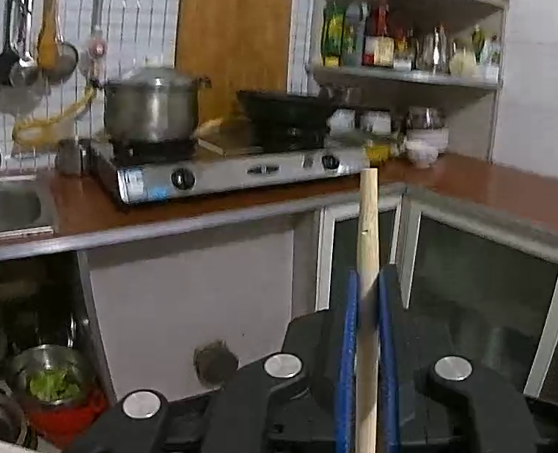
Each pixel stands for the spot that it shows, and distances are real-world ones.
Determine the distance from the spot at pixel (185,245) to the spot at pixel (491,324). Close to 824 mm.
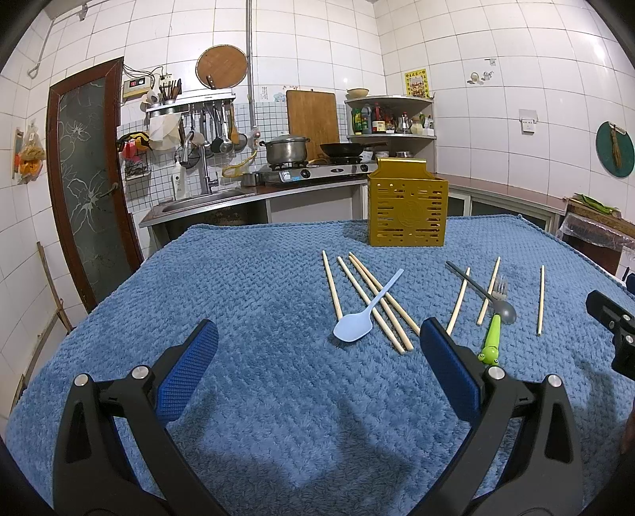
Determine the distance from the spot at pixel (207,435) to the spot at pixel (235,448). Close to 25 mm.
